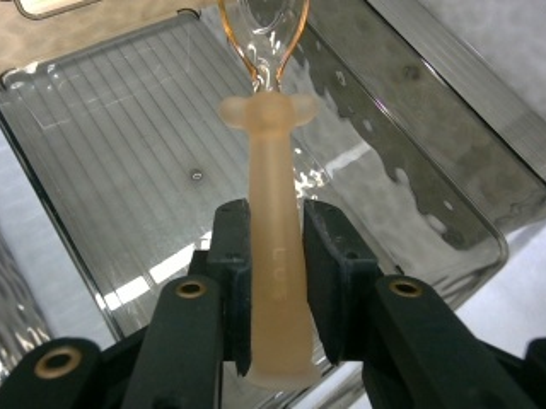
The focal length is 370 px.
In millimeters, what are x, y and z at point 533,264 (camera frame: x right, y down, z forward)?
(174, 41, 260)

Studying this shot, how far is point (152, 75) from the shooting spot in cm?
25.2

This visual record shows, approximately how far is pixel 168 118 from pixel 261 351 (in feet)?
0.63

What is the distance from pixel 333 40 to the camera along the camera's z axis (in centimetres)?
23.8

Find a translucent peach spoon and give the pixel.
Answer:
(275, 247)

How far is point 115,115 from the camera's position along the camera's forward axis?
0.23 m

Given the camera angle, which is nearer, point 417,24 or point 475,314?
point 475,314

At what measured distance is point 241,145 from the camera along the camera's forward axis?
245 mm

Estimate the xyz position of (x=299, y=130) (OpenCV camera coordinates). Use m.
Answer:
(0.017, -0.049, 0.249)

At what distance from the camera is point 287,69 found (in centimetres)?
22.7

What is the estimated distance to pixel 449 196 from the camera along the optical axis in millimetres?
176

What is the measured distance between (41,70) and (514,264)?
0.34 meters

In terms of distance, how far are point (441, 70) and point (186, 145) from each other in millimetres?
222

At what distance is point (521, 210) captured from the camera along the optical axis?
202 mm

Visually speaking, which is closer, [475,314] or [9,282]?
[9,282]

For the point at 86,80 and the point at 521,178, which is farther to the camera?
the point at 86,80

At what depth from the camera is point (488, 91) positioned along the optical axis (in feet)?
1.04

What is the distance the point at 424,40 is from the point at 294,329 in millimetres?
322
